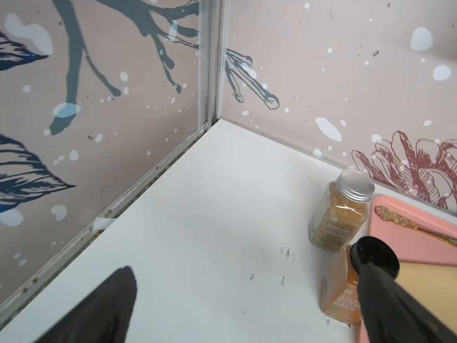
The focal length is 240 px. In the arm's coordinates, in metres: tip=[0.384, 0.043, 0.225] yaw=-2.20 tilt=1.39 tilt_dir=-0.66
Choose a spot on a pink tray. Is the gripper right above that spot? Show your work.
Pink tray: at (415, 247)
Spot straight below the gripper: below the image
Gap right in the image ≈ 0.292 m
Gap up in the image ≈ 0.152 m
Image right, in the arm's axes = (cos(yaw), sin(yaw)) = (cos(-2.20), sin(-2.20)) = (-0.589, -0.808)
Image up, in the arm's axes = (-sin(yaw), cos(yaw)) = (0.808, -0.589)
Move = gap right × image right + gap up × image up = 0.292 × (-0.589, -0.808) + 0.152 × (0.808, -0.589) = (-0.049, -0.325) m
Target = tip + move = (0.384, 0.043) + (-0.049, -0.325) = (0.335, -0.282) m
Length of the move = √((-0.049)² + (-0.325)²) = 0.329 m
Lined up (within 0.02 m)? 0.329 ≥ 0.02, so no
